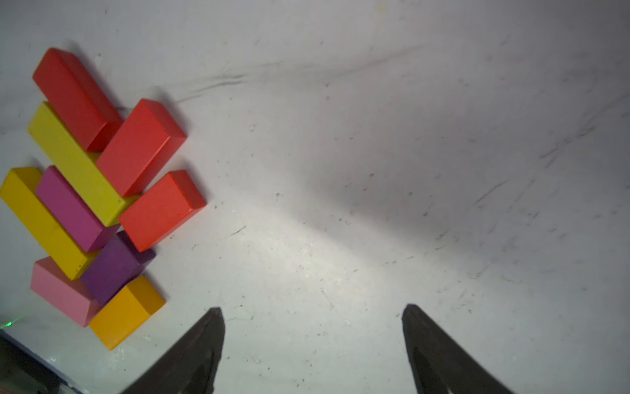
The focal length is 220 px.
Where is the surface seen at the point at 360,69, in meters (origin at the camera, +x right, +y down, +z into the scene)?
(0.028, -0.065, 0.125)

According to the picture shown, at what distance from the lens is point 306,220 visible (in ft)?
0.480

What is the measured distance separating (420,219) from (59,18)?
11.02 inches

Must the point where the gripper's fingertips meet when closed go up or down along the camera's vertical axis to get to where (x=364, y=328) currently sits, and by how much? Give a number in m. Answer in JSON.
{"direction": "down", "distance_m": 0.036}

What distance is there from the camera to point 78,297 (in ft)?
0.592

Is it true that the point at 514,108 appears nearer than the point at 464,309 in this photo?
Yes

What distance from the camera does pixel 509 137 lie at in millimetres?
117

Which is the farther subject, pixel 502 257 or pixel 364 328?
pixel 364 328

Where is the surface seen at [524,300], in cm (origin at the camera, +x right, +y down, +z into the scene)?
(12.4, 5.9, 12.8)

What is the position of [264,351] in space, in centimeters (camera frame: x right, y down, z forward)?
(-3.6, 11.4, 17.1)

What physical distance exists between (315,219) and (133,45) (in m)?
0.164

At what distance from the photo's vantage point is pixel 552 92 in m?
0.110

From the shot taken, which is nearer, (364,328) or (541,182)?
(541,182)

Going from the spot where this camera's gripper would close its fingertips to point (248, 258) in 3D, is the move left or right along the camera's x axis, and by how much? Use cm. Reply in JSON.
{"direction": "left", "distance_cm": 4.5}

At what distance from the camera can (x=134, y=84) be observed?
0.506 ft

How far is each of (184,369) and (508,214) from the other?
0.538 feet

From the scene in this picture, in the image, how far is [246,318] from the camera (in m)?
0.169

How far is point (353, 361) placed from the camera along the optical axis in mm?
157

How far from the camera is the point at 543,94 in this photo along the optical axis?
111 mm

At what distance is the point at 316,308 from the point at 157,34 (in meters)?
0.202

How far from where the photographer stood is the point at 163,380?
0.061 m

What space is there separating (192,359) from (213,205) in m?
0.100

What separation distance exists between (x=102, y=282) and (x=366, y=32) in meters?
0.249

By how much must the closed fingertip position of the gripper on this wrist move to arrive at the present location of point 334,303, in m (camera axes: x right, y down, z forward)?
(0.016, 0.021, 0.057)

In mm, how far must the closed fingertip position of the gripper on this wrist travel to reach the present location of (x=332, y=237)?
56
